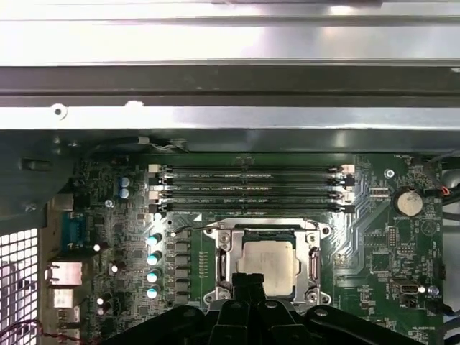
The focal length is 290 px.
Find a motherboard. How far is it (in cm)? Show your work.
Location: (339, 230)
Edges: (62, 244), (441, 249)
Size in the image = sqrt((441 - 62)^2 + (249 - 244)^2) = 379 px
Actual size ≈ 30.4 cm
Depth = focal length * actual size / size in the image = 290 * 30.4 / 379 = 23.3 cm
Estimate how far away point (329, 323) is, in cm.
10.1
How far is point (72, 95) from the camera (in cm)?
8.4
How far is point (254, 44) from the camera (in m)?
0.26
